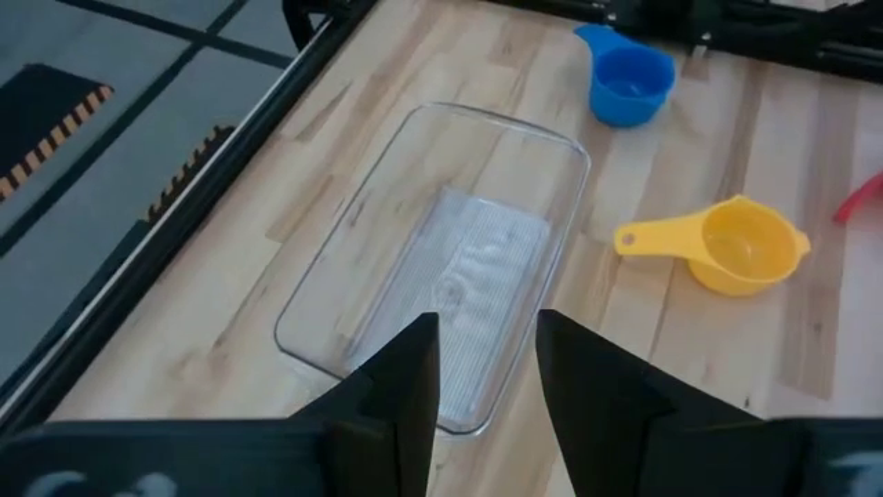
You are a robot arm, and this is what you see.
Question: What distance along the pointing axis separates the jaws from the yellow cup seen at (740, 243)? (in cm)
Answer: 27.6 centimeters.

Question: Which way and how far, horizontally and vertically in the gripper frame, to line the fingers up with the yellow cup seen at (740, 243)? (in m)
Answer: 0.249 meters to the right / 0.071 meters down.

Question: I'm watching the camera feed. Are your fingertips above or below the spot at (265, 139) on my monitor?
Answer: Below.

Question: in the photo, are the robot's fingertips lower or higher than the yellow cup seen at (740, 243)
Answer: Lower.

